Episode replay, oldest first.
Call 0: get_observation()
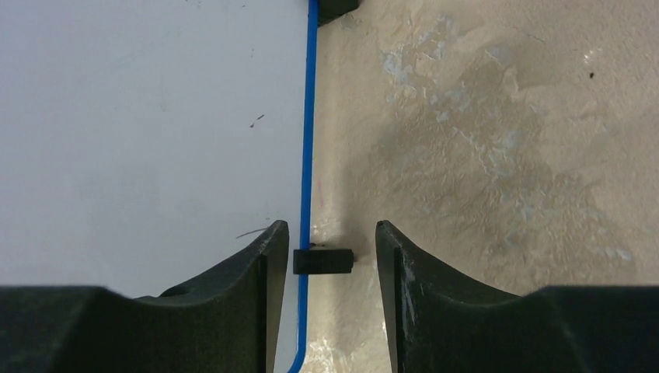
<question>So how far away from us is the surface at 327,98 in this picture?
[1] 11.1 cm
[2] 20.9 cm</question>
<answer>2</answer>
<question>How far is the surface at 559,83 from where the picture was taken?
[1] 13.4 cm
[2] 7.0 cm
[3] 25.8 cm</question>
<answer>1</answer>
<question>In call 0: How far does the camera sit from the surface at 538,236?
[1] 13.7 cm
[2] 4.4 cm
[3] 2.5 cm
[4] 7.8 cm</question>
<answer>1</answer>
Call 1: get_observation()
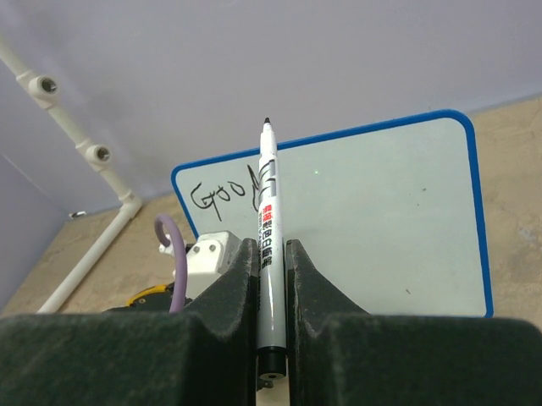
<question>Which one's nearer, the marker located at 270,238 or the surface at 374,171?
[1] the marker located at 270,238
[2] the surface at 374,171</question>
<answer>1</answer>
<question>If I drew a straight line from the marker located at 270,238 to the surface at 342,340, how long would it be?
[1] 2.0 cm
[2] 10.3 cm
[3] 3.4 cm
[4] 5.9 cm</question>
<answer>2</answer>
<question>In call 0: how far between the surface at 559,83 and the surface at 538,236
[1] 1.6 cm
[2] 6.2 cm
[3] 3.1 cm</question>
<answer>2</answer>
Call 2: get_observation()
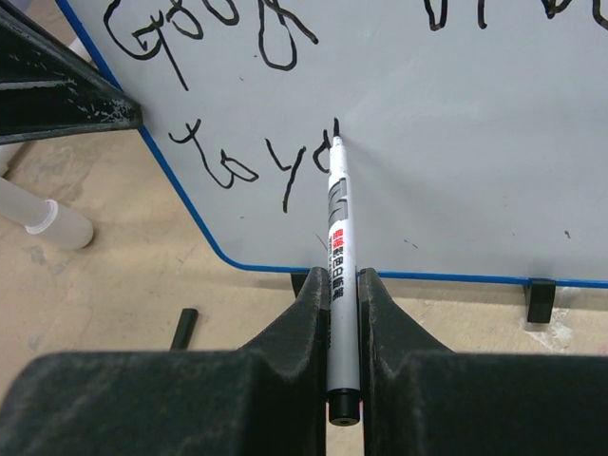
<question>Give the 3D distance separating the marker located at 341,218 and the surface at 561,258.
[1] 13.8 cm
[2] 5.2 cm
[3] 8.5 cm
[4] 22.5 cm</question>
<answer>1</answer>
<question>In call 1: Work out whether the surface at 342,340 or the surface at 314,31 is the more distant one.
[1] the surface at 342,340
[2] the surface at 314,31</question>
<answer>2</answer>
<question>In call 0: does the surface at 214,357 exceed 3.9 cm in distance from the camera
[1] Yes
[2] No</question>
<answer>1</answer>
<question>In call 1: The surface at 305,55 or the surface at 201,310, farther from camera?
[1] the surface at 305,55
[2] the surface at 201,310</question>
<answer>1</answer>
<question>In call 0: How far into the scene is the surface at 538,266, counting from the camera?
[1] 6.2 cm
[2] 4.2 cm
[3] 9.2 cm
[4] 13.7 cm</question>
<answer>4</answer>
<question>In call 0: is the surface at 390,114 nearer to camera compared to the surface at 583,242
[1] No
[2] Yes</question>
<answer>1</answer>
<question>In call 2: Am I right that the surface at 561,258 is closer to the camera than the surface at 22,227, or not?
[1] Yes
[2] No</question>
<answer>1</answer>
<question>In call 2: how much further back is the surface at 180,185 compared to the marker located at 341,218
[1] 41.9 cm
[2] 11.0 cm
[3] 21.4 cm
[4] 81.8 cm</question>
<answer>2</answer>
